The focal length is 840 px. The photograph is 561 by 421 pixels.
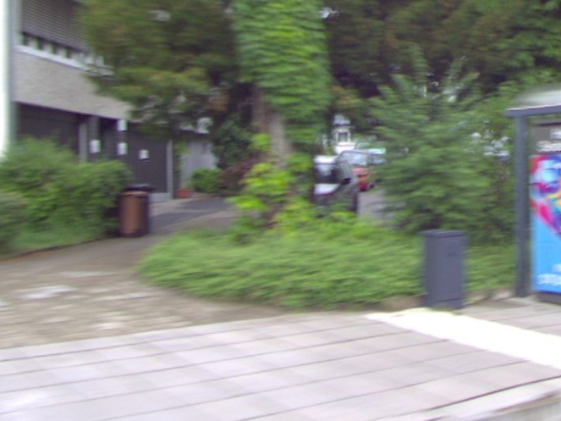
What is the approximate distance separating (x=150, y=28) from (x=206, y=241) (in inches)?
123

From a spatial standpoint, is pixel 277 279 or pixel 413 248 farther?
pixel 413 248

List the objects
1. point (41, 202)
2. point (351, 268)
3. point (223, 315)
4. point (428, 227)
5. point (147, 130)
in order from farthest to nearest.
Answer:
point (41, 202) > point (147, 130) > point (428, 227) > point (351, 268) > point (223, 315)

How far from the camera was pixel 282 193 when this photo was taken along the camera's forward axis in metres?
11.7

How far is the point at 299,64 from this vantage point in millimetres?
11541

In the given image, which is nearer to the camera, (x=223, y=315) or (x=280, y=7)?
(x=223, y=315)

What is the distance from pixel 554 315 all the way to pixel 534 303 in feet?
2.76

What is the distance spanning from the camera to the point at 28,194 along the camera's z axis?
18.1m

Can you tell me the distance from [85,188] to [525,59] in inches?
357

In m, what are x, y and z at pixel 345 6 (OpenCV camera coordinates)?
(0.97, -2.89, 12.32)

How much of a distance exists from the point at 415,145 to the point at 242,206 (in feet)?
8.11

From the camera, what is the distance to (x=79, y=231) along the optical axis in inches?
691

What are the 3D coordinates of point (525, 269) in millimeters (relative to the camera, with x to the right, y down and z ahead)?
(3035, 719, 10147)

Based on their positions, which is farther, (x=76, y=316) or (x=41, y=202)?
(x=41, y=202)

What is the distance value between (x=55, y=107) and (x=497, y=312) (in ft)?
52.1

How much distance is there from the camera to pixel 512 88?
13060mm

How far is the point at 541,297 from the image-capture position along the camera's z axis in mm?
9905

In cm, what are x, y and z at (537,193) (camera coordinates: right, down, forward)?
(310, -19, 980)

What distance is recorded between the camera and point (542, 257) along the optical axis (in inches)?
385

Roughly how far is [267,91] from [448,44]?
3507 millimetres

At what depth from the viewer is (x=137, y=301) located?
9.80 metres

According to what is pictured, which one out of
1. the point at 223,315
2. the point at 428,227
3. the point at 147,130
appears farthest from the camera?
the point at 147,130

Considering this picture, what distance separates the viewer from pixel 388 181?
37.2 ft
